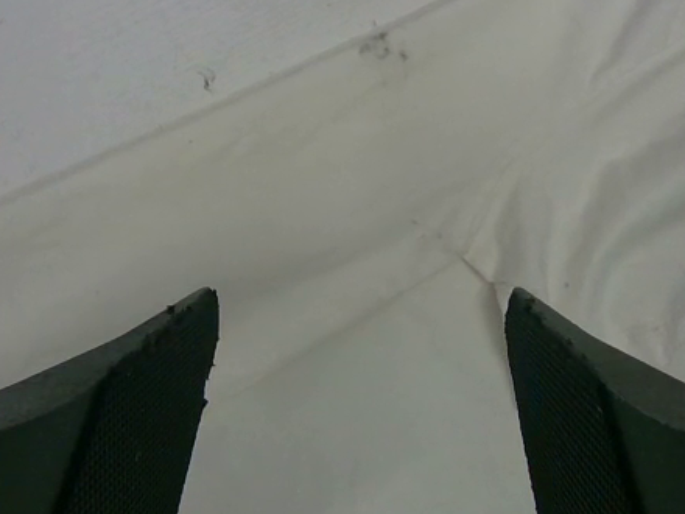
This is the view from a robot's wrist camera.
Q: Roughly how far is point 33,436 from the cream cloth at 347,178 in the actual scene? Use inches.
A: 8.2 inches.
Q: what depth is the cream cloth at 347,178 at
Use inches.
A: 10.7 inches.
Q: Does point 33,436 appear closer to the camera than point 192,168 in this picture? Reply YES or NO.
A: YES.
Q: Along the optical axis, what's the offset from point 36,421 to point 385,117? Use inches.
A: 7.8 inches.
